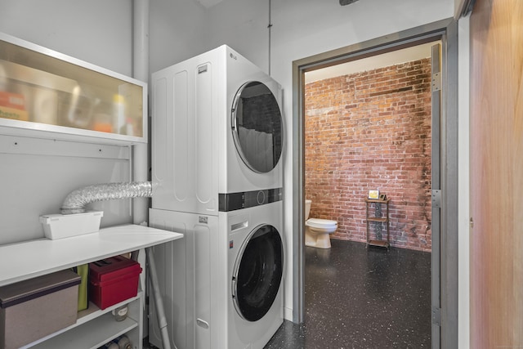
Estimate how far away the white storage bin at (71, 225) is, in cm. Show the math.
Edges: (40, 221), (103, 216)
Actual size ≈ 35.7 cm
Apparent size = √((103 - 40)² + (221 - 216)²) = 63 px
Focal length ≈ 240 px
Distance from the camera = focal length × actual size / apparent size = 240 × 35.7 / 63 = 136.0 cm
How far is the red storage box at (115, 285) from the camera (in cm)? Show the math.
Edges: (114, 256), (114, 305)
Actual size ≈ 26.2 cm
Apparent size = 305 - 256 = 49 px
Distance from the camera = focal length × actual size / apparent size = 240 × 26.2 / 49 = 128.3 cm
